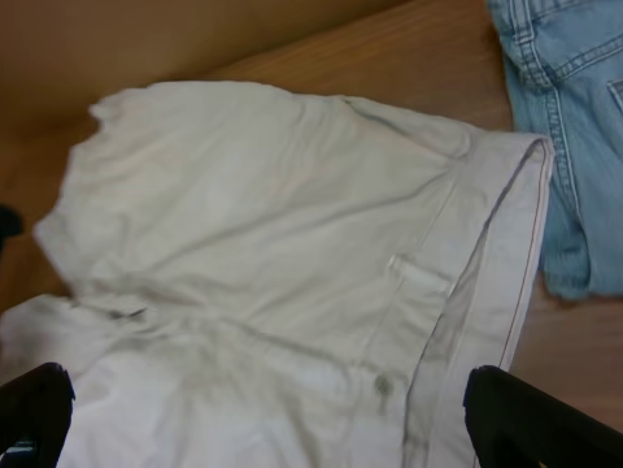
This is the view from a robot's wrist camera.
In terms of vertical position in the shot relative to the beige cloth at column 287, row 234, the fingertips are further down.
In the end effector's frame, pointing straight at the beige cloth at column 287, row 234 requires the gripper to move down.
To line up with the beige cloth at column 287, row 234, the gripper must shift right.
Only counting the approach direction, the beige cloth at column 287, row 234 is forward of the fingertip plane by 31.1 cm.
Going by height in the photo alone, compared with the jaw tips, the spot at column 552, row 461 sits lower.
